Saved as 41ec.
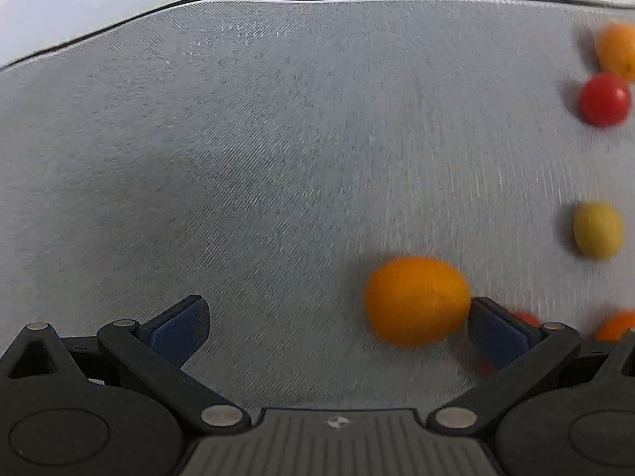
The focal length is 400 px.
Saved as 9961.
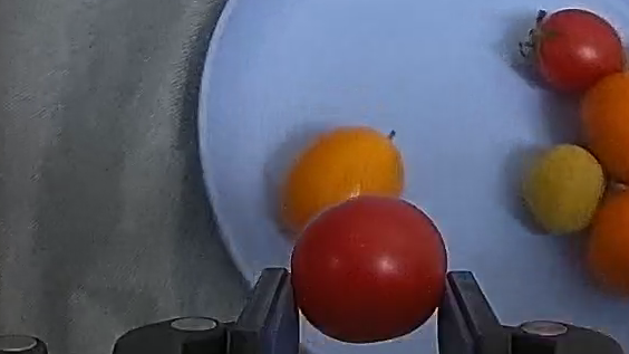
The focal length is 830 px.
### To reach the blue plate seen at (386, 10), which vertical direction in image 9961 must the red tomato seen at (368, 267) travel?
up

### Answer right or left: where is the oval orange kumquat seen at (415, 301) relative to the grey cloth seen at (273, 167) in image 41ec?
right

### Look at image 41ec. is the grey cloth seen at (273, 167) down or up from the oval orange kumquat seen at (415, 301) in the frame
up

